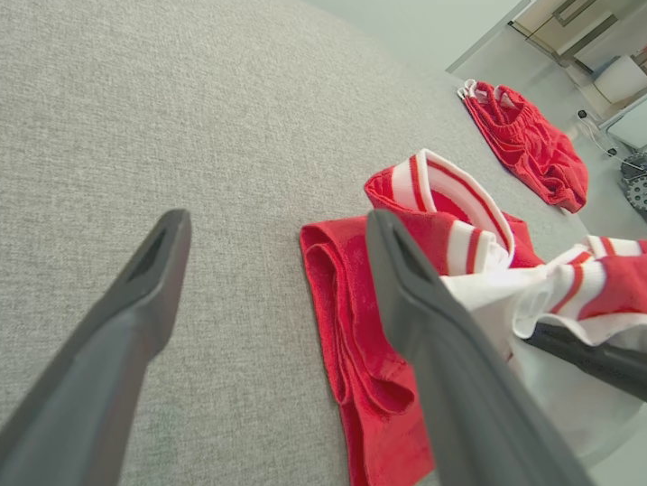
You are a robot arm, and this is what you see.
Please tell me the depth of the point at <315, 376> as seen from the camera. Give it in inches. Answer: Maybe 8.5 inches.
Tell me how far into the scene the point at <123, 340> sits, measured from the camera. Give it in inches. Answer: It's about 2.7 inches away.
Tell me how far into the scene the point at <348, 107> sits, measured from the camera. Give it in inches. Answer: About 13.2 inches from the camera.
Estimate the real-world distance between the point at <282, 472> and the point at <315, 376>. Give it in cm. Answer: I'd say 4.3 centimeters.
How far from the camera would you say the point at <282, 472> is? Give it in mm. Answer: The depth is 194 millimeters.
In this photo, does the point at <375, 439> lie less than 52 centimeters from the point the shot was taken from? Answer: Yep
